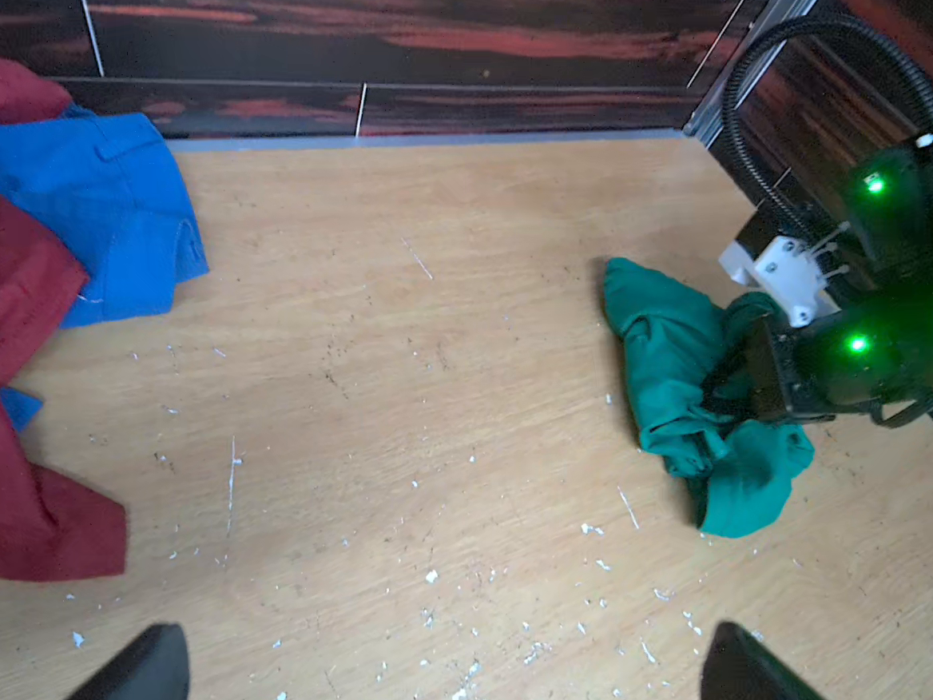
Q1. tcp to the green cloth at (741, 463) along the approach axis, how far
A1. About 0.248 m.

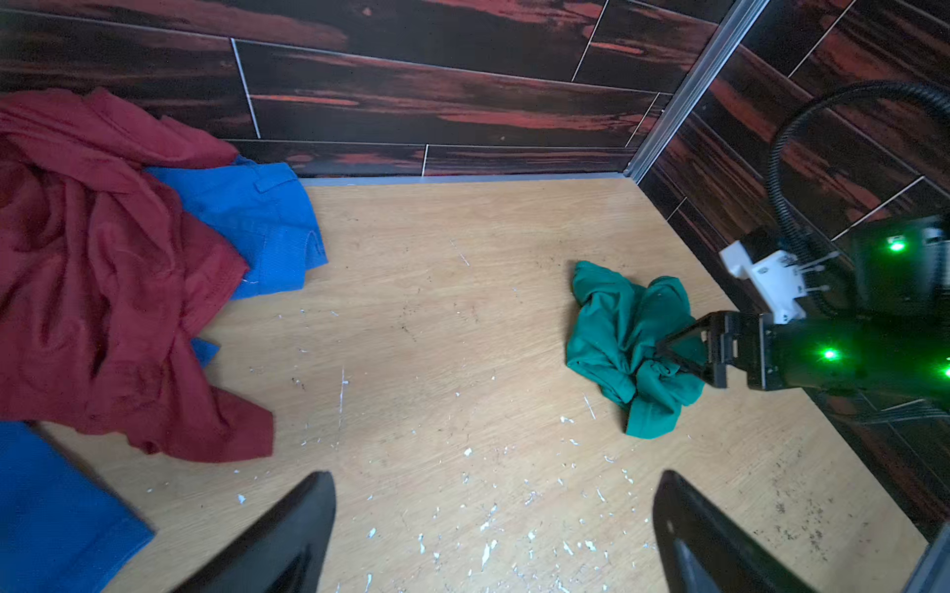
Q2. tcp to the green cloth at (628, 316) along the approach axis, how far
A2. About 0.332 m.

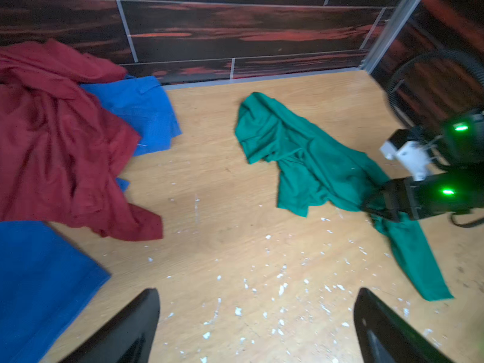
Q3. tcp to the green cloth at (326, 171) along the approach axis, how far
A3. About 0.332 m.

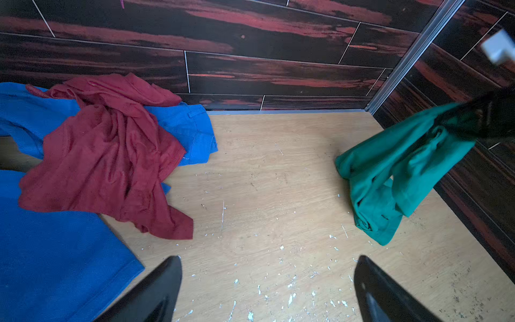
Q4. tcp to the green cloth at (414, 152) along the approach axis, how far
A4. About 0.240 m.

